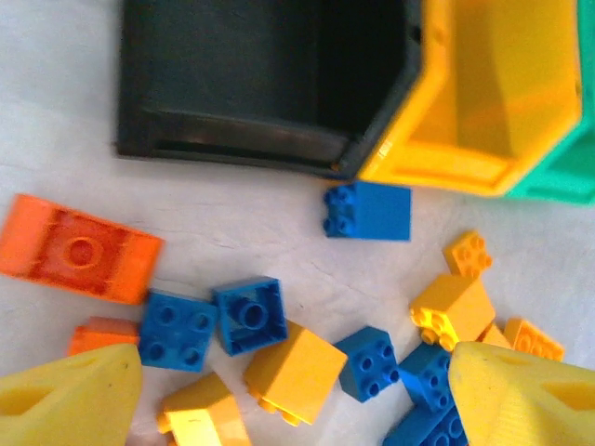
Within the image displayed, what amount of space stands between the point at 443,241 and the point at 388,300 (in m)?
0.07

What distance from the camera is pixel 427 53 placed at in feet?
0.51

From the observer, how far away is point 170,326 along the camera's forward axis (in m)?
0.16

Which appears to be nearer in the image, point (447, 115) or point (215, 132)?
point (215, 132)

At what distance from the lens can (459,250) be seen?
26.0 cm

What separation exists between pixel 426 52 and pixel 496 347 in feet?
0.41

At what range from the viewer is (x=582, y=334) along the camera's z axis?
347mm

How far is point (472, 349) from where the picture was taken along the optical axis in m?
0.08

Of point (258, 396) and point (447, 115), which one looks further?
point (447, 115)

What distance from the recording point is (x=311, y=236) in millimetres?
220

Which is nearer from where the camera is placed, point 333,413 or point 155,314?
point 155,314

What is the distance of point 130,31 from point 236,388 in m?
0.17

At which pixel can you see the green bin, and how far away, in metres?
(561, 177), 0.260 metres

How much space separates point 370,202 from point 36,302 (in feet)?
0.55

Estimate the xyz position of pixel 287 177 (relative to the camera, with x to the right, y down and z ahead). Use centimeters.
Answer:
(-0.3, -2.8, 21.4)

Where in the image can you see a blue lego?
(423, 372)

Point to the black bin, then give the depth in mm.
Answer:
(260, 94), 205 mm

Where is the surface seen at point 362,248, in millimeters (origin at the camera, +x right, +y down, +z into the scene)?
(45, 16, 236)

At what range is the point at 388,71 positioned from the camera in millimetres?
164

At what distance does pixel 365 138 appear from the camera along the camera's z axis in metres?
0.18
